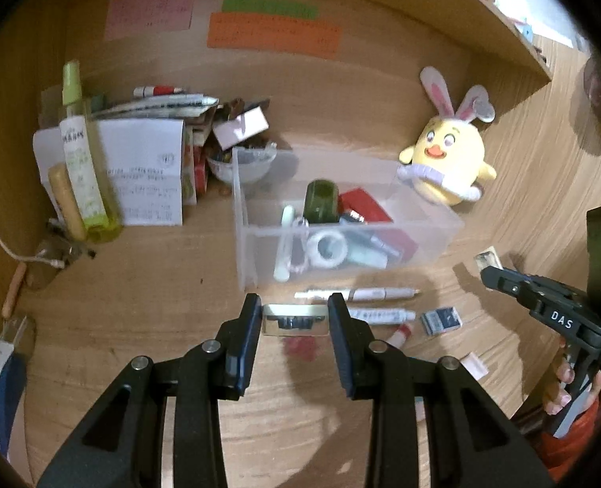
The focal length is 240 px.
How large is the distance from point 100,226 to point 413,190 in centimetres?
42.3

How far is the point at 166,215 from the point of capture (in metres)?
0.268

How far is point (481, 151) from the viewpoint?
0.333 m

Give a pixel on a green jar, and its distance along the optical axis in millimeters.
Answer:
[321, 202], 282 millimeters

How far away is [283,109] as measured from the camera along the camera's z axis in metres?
0.361

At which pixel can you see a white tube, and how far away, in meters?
[285,243], 0.192 meters

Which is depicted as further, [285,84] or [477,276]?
[285,84]

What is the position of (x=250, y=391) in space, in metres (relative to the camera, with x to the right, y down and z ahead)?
(-0.037, 0.111, 0.157)

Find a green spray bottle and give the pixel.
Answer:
(83, 169)

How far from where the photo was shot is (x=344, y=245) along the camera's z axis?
0.215 meters

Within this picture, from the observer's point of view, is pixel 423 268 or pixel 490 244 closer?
pixel 423 268

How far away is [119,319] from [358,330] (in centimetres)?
21.0

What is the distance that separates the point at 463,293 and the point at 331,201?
0.213 meters

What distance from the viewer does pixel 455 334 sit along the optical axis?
0.216m

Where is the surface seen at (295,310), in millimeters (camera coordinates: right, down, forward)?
(-3, 33, 120)

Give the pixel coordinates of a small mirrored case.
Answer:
(296, 320)

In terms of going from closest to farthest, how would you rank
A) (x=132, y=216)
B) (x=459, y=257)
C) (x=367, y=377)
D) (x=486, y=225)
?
(x=367, y=377)
(x=132, y=216)
(x=459, y=257)
(x=486, y=225)

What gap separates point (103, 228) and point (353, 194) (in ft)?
1.099

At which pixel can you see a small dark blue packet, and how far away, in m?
(442, 320), 0.219 m

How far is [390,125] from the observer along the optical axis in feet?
1.400

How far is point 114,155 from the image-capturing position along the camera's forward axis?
198 mm

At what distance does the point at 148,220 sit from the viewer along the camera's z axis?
0.267 metres

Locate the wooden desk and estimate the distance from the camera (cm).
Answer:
[157,281], 21.3 cm
